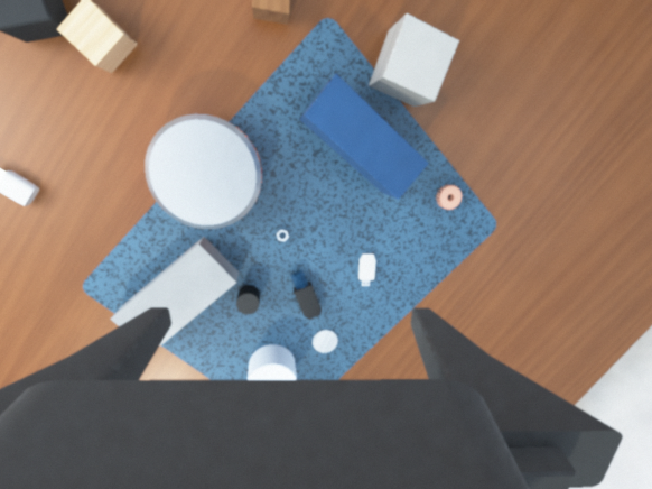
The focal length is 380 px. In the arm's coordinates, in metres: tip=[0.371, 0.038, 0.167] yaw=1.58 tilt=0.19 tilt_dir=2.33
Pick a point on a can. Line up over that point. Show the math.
Can: at (203, 171)
Where the gripper would land: (276, 205)
Gap right in the picture: about -0.054 m
Gap up in the picture: about 0.031 m
Picture right, in the arm's axes = (cos(yaw), sin(yaw)) = (cos(1.58), sin(1.58)) = (-0.009, 1.000)
Picture up, in the arm's axes = (-sin(yaw), cos(yaw)) = (-1.000, -0.009)
Move = gap right * picture right + gap up * picture up = -0.054 * (-0.009, 1.000) + 0.031 * (-1.000, -0.009) = (-0.031, -0.054) m
New position = tip + move = (0.371, 0.038) + (-0.031, -0.054) = (0.340, -0.016) m
Length of the move = sqrt((-0.031)^2 + (-0.054)^2) = 0.062 m
Lined up before the move (within 0.02 m)? 0.062 >= 0.02, so no
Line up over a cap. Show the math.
Cap: at (248, 300)
Where the gripper would land: (276, 205)
Gap right in the picture: about -0.028 m
Gap up in the picture: about -0.079 m
Picture right, in the arm's axes = (cos(yaw), sin(yaw)) = (cos(1.58), sin(1.58)) = (-0.009, 1.000)
Picture up, in the arm's axes = (-sin(yaw), cos(yaw)) = (-1.000, -0.009)
Move = gap right * picture right + gap up * picture up = -0.028 * (-0.009, 1.000) + (-0.079) * (-1.000, -0.009) = (0.079, -0.027) m
New position = tip + move = (0.371, 0.038) + (0.079, -0.027) = (0.450, 0.011) m
Length of the move = sqrt(0.079^2 + (-0.027)^2) = 0.083 m
Lined up before the move (within 0.02 m)? 0.083 >= 0.02, so no
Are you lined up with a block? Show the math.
Block: at (363, 138)
Where the gripper would land: (276, 205)
Gap right in the picture: about 0.065 m
Gap up in the picture: about 0.055 m
Picture right, in the arm's axes = (cos(yaw), sin(yaw)) = (cos(1.58), sin(1.58)) = (-0.009, 1.000)
Picture up, in the arm's axes = (-sin(yaw), cos(yaw)) = (-1.000, -0.009)
Move = gap right * picture right + gap up * picture up = 0.065 * (-0.009, 1.000) + 0.055 * (-1.000, -0.009) = (-0.056, 0.065) m
New position = tip + move = (0.371, 0.038) + (-0.056, 0.065) = (0.315, 0.103) m
Length of the move = sqrt((-0.056)^2 + 0.065^2) = 0.086 m
Lined up (within 0.02 m)? 0.086 >= 0.02, so no
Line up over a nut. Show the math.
Nut: at (285, 238)
Where the gripper would land: (276, 205)
Gap right in the picture: about 0.007 m
Gap up in the picture: about -0.029 m
Picture right, in the arm's axes = (cos(yaw), sin(yaw)) = (cos(1.58), sin(1.58)) = (-0.009, 1.000)
Picture up, in the arm's axes = (-sin(yaw), cos(yaw)) = (-1.000, -0.009)
Move = gap right * picture right + gap up * picture up = 0.007 * (-0.009, 1.000) + (-0.029) * (-1.000, -0.009) = (0.029, 0.007) m
New position = tip + move = (0.371, 0.038) + (0.029, 0.007) = (0.400, 0.045) m
Length of the move = sqrt(0.029^2 + 0.007^2) = 0.030 m
Lined up before the move (within 0.02 m)? 0.030 >= 0.02, so no
